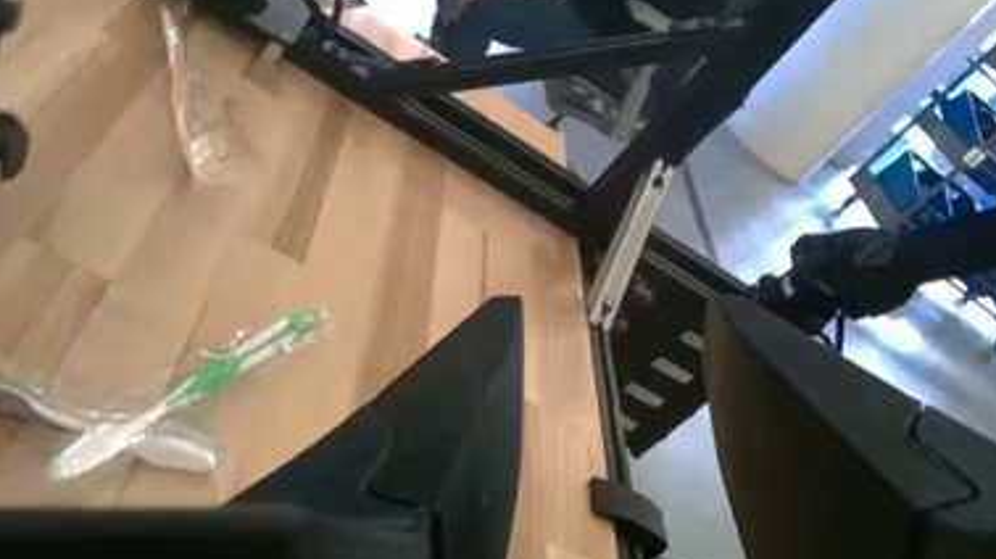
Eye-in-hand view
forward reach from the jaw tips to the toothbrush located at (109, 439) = 19.7 cm
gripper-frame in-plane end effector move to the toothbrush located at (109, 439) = Left by 19.5 cm / down by 17.0 cm
